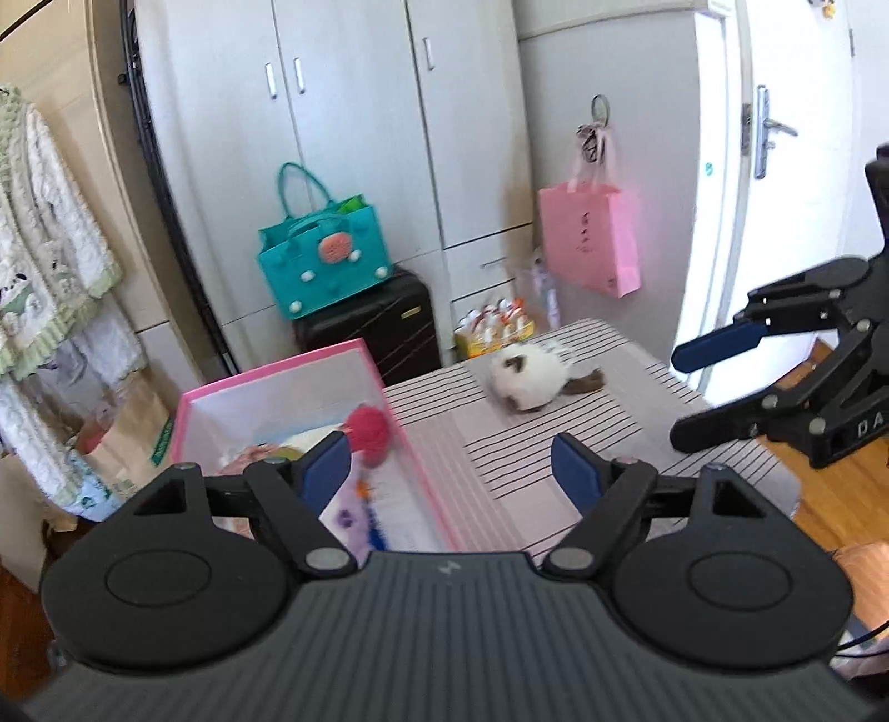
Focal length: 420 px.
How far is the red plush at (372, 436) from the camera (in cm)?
40.4
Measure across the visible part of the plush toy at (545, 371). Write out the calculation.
Actual size ≈ 6.4 cm
Edge pixels: (536, 344), (554, 398)
Apparent size = sqrt((554 - 536)^2 + (398 - 344)^2) = 57 px
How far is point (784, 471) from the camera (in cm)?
32.2
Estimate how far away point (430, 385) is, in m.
0.521
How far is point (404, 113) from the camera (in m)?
1.001
